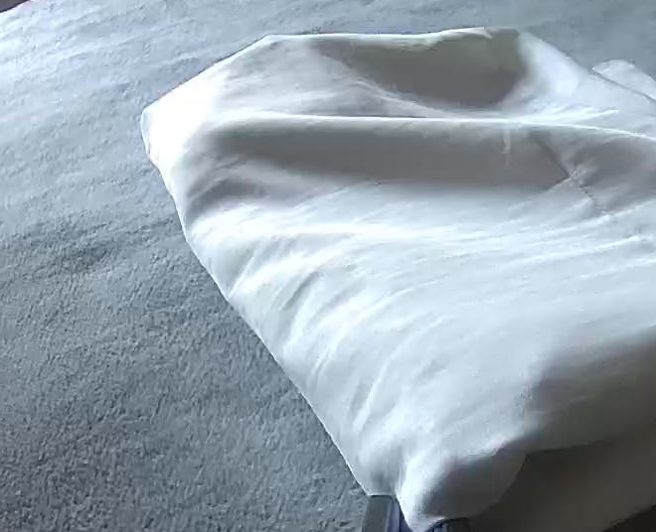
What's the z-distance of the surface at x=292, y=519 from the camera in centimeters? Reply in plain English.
It's 17.7 cm away.

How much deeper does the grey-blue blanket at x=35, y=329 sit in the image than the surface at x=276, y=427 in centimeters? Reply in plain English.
It's 5.6 cm farther away.

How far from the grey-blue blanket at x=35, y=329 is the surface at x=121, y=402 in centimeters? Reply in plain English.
About 6.4 cm, straight-line.

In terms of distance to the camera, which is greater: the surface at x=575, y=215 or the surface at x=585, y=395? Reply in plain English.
the surface at x=575, y=215

